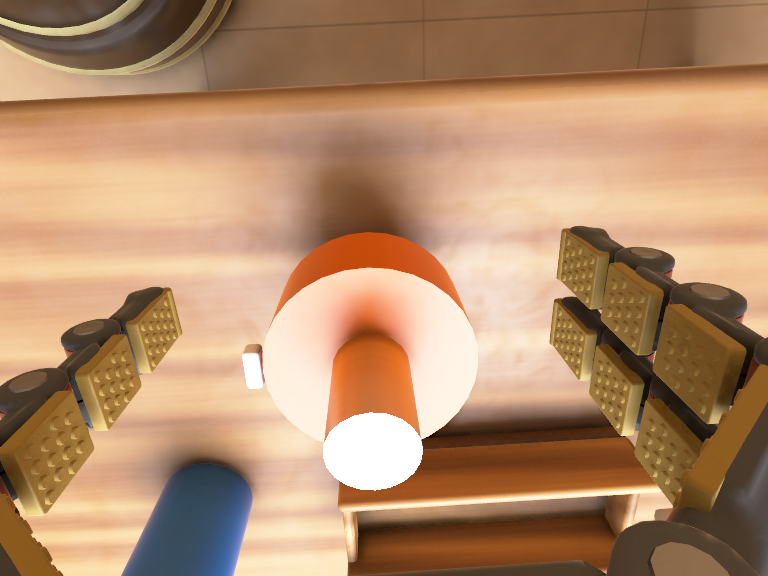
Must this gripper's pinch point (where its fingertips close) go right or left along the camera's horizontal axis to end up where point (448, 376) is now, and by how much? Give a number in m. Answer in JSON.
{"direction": "right", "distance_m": 0.036}

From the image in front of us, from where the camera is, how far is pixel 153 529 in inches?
12.68

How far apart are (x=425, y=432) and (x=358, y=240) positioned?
0.101 metres

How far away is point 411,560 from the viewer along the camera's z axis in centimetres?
36.7

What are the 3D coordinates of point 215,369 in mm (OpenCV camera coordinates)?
(-121, 58, 342)

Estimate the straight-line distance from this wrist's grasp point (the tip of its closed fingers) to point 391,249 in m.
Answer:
0.063

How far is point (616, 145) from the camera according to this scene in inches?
11.36

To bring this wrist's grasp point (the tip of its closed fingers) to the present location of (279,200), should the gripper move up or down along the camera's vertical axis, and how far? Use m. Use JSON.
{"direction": "up", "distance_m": 0.057}

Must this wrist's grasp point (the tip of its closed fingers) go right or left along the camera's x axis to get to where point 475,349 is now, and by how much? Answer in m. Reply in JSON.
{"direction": "right", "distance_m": 0.048}

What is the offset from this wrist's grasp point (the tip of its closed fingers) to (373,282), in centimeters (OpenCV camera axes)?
(0.1, -0.6, 3.6)

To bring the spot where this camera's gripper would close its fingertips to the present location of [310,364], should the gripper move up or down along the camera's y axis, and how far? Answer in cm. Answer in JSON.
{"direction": "down", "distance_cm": 3.2}

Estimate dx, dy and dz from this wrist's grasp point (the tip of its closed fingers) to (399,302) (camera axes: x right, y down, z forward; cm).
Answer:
(1.3, 0.3, 4.0)

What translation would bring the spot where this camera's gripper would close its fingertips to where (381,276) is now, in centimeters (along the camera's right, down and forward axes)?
(0.5, -0.8, 3.5)

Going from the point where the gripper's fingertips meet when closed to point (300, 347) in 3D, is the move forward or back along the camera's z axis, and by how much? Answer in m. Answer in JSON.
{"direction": "forward", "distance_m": 0.048}

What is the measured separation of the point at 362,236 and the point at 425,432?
10.3 centimetres

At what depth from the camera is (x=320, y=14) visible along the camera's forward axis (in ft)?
3.119

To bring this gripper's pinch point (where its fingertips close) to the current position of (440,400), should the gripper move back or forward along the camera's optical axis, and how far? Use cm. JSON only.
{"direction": "forward", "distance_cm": 6.3}

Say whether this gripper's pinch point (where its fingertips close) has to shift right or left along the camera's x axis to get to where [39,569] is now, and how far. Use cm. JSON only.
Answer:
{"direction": "left", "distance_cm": 4.4}

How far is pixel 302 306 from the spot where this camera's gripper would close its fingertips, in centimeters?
5.0

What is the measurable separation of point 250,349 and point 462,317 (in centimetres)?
9.8
